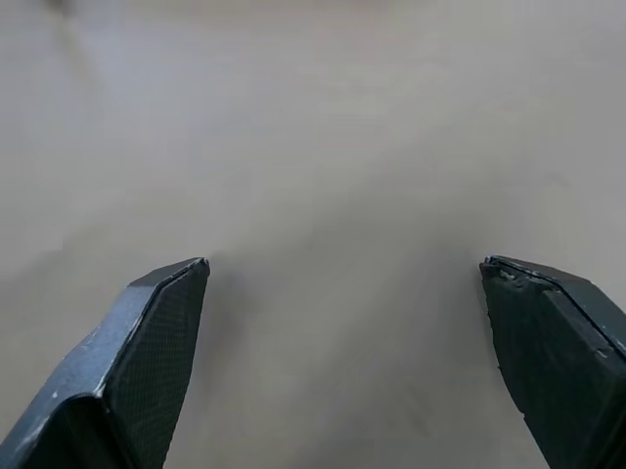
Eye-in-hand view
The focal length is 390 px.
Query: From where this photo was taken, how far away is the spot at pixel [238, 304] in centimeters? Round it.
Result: 10cm
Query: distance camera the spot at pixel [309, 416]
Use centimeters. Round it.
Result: 9cm
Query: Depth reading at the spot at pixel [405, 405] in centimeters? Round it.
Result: 9cm
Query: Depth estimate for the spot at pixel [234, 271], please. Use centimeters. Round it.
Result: 11cm
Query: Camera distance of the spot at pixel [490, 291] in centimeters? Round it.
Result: 9cm
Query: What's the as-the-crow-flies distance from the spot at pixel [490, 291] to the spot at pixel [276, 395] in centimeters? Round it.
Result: 6cm
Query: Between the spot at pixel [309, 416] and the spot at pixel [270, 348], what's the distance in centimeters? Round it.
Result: 2cm
